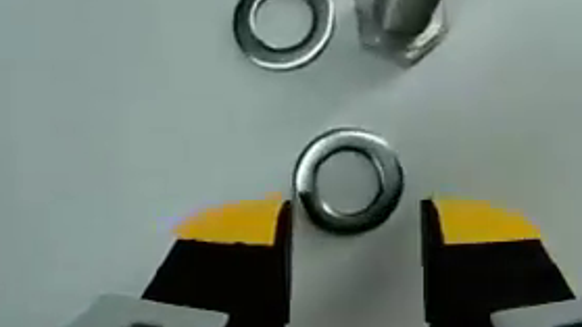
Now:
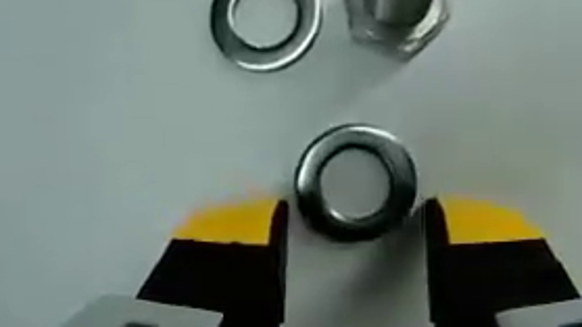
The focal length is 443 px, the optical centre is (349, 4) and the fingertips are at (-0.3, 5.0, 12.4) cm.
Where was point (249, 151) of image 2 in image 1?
[258, 149]
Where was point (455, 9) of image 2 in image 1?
[456, 23]
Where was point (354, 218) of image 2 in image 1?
[344, 213]
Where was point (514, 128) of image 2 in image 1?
[500, 136]
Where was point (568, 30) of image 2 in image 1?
[555, 48]
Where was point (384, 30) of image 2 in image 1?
[390, 38]
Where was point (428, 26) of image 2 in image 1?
[429, 36]
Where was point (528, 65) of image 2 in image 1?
[517, 78]
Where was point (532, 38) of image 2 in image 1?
[523, 53]
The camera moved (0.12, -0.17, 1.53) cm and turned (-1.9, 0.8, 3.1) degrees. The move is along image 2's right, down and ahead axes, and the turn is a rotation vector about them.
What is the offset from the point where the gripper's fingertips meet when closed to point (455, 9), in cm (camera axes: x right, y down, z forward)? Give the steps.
In image 1: (456, 23)
Lens distortion: small
Corrected for the turn = (456, 23) rotated by (1.9, -0.8, -3.1) degrees = (450, 3)
Parallax in y = 3 - 9 = -6 px, too small to triangulate
Depth by eye: about 14.3 cm
Right of the camera = (x - centre x) * depth / focal length = (455 - 349) * 14.3 / 443 = 3.4 cm
Down from the camera = (y - centre y) * depth / focal length = (9 - 4) * 14.3 / 443 = 0.2 cm
From the fingertips = (right, down, depth) - fingertips = (3.4, 0.2, 14.3) - (-0.3, 5.0, 12.4) = (3.7, -4.8, 1.9) cm
Between the fingers? no
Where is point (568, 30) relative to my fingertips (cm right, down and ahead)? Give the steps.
In image 1: (555, 48)
Lens distortion: too large to triangulate
Depth by eye: about 14.0 cm
Right of the camera: about 7.6 cm
Down from the camera: about 0.9 cm
From the fingertips = (right, down, depth) - fingertips = (7.6, 0.9, 14.0) - (-0.3, 5.0, 12.4) = (7.9, -4.1, 1.6) cm
Between the fingers? no
